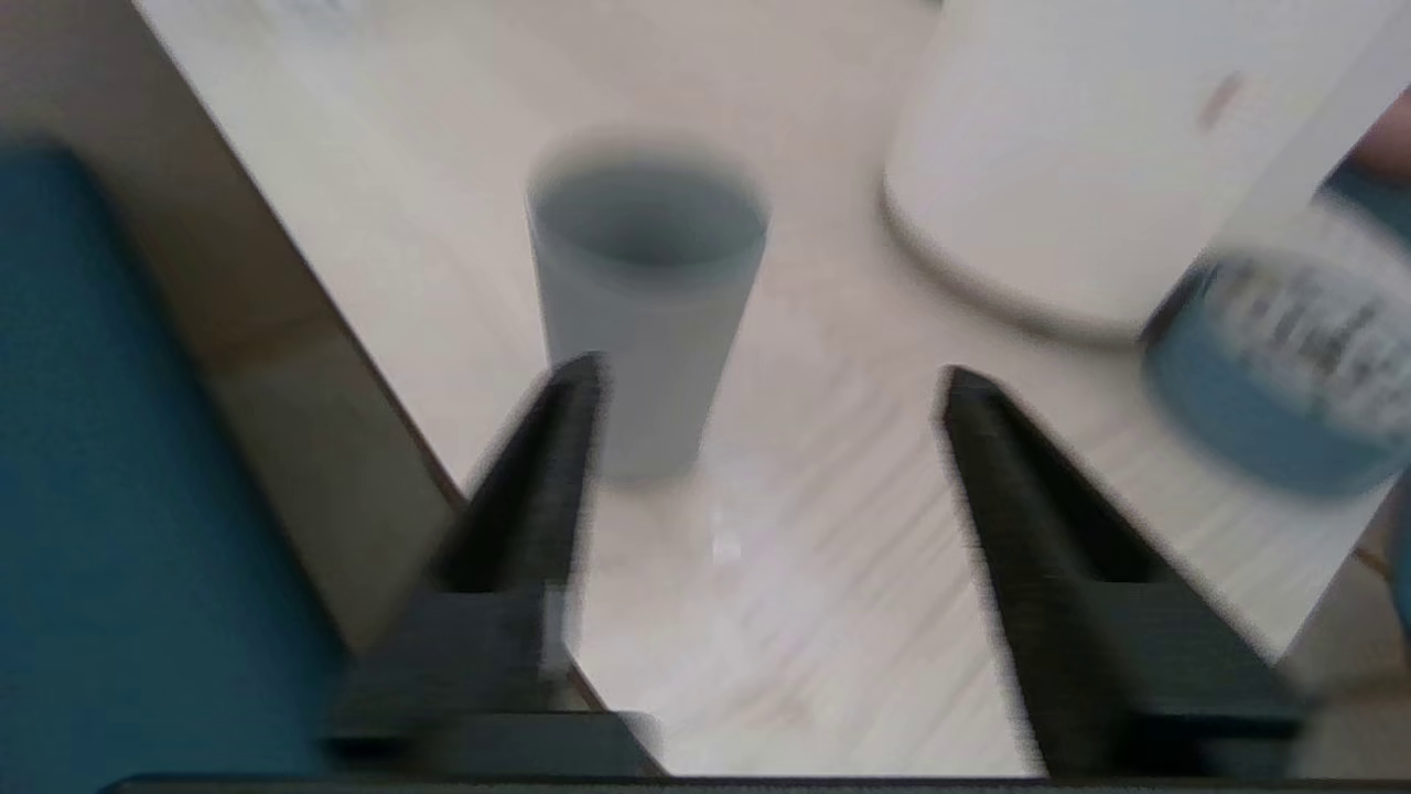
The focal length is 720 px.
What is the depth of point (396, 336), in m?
0.324
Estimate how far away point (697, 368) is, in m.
0.238
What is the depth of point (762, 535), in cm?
28.3
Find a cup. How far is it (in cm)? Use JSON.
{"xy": [648, 298], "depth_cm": 20.5}
